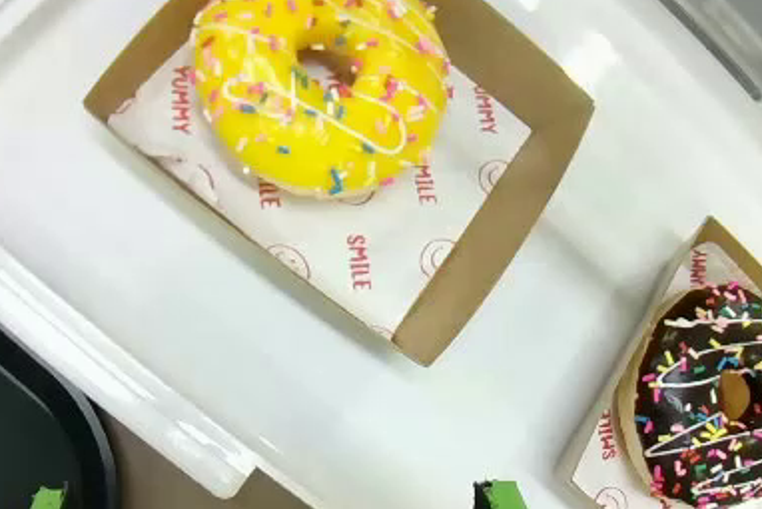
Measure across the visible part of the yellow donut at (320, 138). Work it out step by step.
Physical size: about 8.4 cm
Edges: (195, 51), (446, 99)
Size in the image = sqrt((446 - 195)^2 + (99 - 51)^2) = 256 px
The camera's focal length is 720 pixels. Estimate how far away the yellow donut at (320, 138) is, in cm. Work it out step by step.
Distance = focal length * physical size / size in the image = 720 * 8.4 / 256 = 23.6 cm
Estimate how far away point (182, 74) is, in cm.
23.8
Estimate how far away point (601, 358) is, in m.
0.269
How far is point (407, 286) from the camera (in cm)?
25.1
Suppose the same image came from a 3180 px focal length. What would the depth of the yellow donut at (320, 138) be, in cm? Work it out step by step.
Distance = focal length * physical size / size in the image = 3180 * 8.4 / 256 = 104.3 cm
